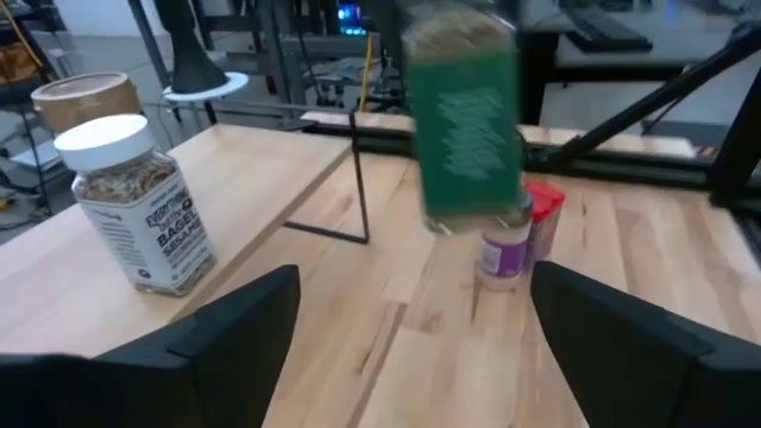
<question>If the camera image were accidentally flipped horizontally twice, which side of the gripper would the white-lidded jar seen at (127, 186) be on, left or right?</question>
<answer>Left.</answer>
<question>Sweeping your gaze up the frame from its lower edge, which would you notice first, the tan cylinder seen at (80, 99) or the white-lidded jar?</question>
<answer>The white-lidded jar.</answer>
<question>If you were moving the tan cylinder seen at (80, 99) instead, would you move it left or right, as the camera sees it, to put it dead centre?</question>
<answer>Right.</answer>
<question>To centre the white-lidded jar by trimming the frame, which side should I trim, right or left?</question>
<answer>Right.</answer>
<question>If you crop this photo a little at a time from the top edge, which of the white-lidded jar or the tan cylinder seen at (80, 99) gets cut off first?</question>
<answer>The tan cylinder.</answer>
